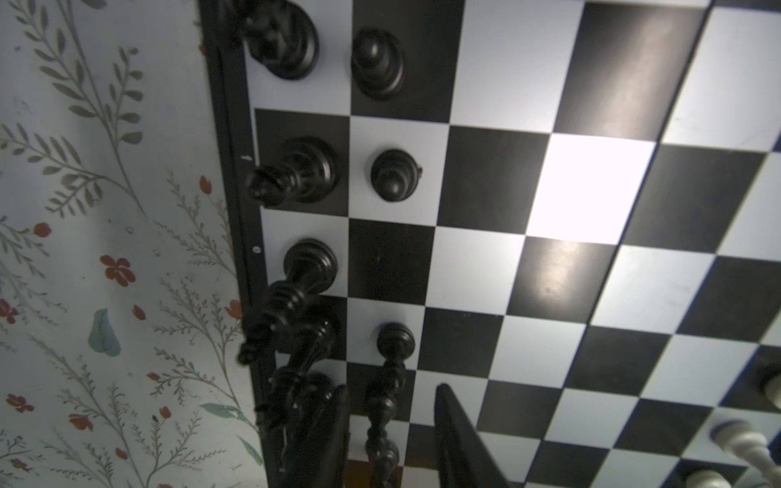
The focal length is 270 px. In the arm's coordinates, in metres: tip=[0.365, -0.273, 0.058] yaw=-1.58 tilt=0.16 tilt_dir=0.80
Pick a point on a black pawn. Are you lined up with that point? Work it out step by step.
Black pawn: at (385, 414)
Where the gripper would land: (394, 358)
Offset right in the picture ~ -0.004 m
Offset up in the picture ~ -0.029 m
Picture right, in the arm's axes = (cos(yaw), sin(yaw)) = (cos(-1.58), sin(-1.58)) = (-0.009, -1.000)
Picture up, in the arm's axes = (-sin(yaw), cos(yaw)) = (1.000, -0.009)
Move = offset right * picture right + offset up * picture up = -0.004 * (-0.009, -1.000) + (-0.029) * (1.000, -0.009) = (-0.029, 0.004) m
New position = tip + move = (0.365, -0.273) + (-0.029, 0.004) = (0.336, -0.269) m
Distance to move = sqrt((-0.029)**2 + 0.004**2) = 0.029 m
Lined up (within 0.02 m)? 0.029 >= 0.02, so no
